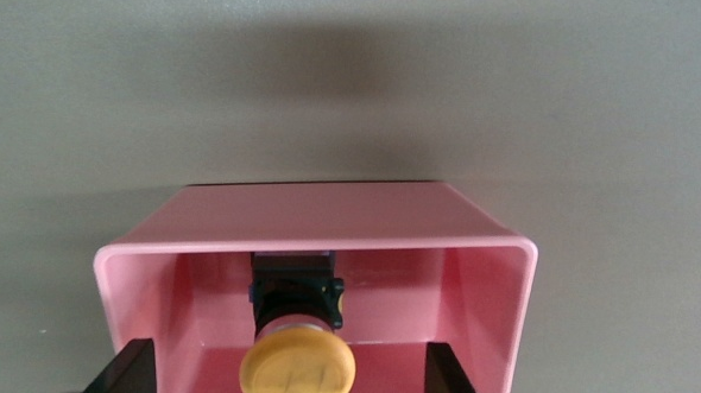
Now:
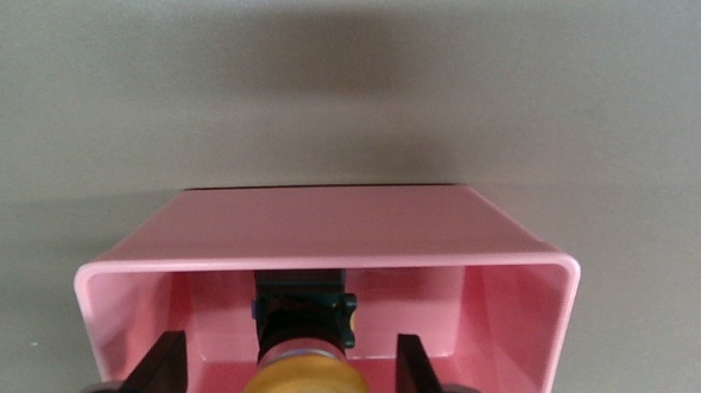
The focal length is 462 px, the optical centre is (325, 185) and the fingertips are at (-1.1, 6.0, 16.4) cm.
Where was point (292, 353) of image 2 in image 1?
[286, 326]
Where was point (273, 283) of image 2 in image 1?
[269, 268]
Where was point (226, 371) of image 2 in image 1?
[224, 355]
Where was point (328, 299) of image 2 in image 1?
[318, 283]
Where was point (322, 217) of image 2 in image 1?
[314, 208]
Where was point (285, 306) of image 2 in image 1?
[280, 288]
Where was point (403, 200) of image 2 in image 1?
[387, 194]
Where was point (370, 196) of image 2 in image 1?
[357, 191]
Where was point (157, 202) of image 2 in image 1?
[161, 197]
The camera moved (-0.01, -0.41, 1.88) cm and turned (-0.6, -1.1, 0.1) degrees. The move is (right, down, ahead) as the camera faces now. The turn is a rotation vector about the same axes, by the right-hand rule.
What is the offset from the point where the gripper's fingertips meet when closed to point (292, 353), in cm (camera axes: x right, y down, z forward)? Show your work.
Match in image 1: (286, 326)
Lens distortion: small
With the camera's turn undone = (286, 326) rotated by (0.6, 1.1, -0.1) degrees = (295, 321)
Disparity in y = 321 - 353 = -32 px
Pixels from centre = 321 - 185 = 136 px
Depth = (focal length * move down - pixels from centre * move ahead) / disparity = (462 * (-0.41) - 136 * 1.88) / (-32) = (-189.42 - 255.68) / (-32) = -445.1 / (-32) = 13.9 cm
Right of the camera = (x - centre x) * depth / focal length = (292 - 325) * 13.9 / 462 = -1.0 cm
Down from the camera = (y - centre y) * depth / focal length = (353 - 185) * 13.9 / 462 = 5.1 cm
From the fingertips = (right, down, depth) - fingertips = (-1.0, 5.1, 13.9) - (-1.1, 6.0, 16.4) = (0.1, -0.9, -2.5) cm
Between the fingers? maybe
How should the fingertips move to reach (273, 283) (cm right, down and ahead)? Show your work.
Match in image 1: (269, 268)
Lens distortion: small
With the camera's turn undone = (269, 268) rotated by (0.6, 1.1, -0.1) degrees = (278, 263)
Disparity in y = 263 - 283 = -20 px
Pixels from centre = 263 - 185 = 78 px
Depth = (focal length * move down - pixels from centre * move ahead) / disparity = (462 * (-0.41) - 78 * 1.88) / (-20) = (-189.42 - 146.64) / (-20) = -336.06 / (-20) = 16.8 cm
Right of the camera = (x - centre x) * depth / focal length = (273 - 325) * 16.8 / 462 = -1.9 cm
Down from the camera = (y - centre y) * depth / focal length = (283 - 185) * 16.8 / 462 = 3.6 cm
From the fingertips = (right, down, depth) - fingertips = (-1.9, 3.6, 16.8) - (-1.1, 6.0, 16.4) = (-0.8, -2.4, 0.4) cm
Between the fingers? no
